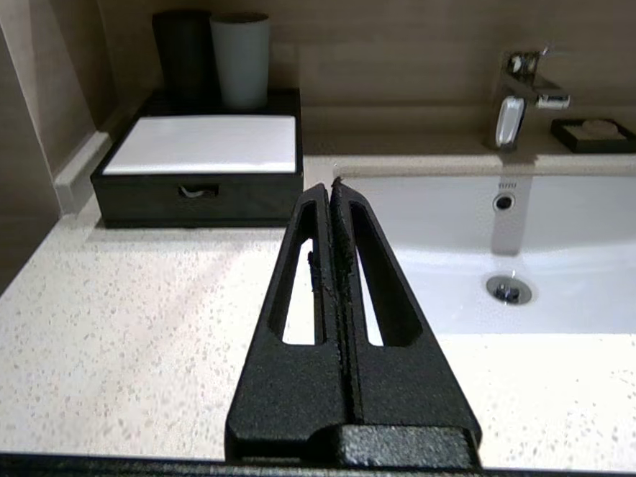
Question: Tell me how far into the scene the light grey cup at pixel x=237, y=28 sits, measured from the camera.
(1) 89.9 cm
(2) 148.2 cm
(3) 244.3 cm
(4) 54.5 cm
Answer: (4) 54.5 cm

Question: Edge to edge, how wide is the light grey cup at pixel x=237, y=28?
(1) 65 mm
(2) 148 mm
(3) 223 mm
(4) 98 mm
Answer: (1) 65 mm

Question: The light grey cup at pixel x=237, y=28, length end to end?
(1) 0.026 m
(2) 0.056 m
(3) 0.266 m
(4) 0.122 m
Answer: (4) 0.122 m

